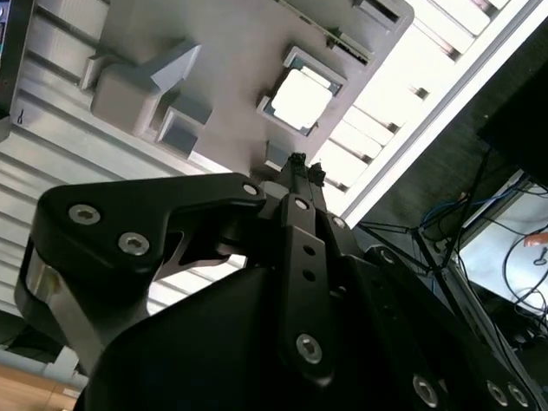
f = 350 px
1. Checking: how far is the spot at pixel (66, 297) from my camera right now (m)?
0.072
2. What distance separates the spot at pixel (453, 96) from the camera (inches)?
12.6
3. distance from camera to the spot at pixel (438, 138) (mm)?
1245
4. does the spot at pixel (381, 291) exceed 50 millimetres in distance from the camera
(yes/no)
Yes
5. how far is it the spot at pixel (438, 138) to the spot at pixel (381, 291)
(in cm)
131.6
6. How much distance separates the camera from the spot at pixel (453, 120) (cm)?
120.7
